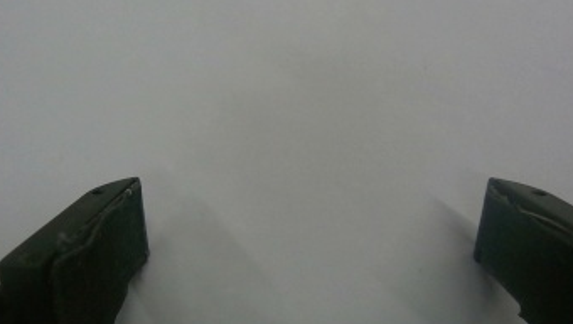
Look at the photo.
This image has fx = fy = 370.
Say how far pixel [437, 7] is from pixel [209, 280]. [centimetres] Around 13.8 centimetres.
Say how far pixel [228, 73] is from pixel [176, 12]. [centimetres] Around 3.7 centimetres.
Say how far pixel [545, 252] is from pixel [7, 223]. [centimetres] Around 13.8 centimetres.
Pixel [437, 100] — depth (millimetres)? Around 135 millimetres.
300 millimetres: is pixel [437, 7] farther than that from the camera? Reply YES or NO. NO.
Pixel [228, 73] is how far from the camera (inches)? Around 5.3 inches.
